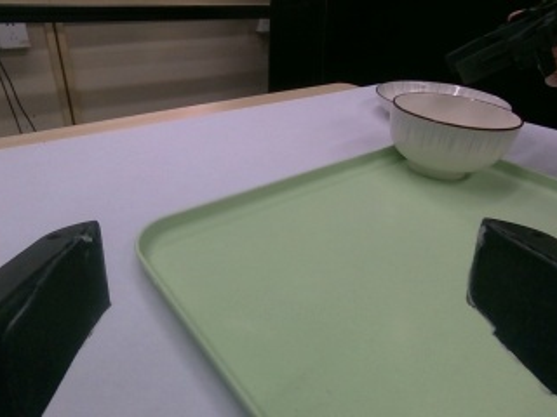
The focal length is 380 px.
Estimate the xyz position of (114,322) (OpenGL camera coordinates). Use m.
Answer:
(-0.090, -0.062, -0.198)

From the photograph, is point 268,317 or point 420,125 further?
point 420,125

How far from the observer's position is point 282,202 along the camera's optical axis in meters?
0.32

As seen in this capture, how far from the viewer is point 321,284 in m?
0.24

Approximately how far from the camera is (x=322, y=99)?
0.60 m

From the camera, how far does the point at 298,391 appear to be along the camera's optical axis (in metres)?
0.18

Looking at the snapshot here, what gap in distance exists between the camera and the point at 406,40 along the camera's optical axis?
1023 mm

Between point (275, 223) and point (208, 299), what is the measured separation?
9.3 cm

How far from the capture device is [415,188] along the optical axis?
36.0cm

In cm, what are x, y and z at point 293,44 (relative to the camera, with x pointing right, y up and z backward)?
(5.1, 59.0, -135.6)

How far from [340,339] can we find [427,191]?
202mm

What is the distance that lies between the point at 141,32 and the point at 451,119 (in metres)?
1.34

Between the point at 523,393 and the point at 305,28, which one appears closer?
the point at 523,393

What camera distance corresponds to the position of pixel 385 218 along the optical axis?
1.023 ft

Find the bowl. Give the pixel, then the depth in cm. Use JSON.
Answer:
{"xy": [455, 132], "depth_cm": 33.3}

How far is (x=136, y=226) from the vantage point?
27.3 centimetres

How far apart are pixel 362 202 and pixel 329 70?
1.06 metres

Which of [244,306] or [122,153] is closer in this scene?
[244,306]
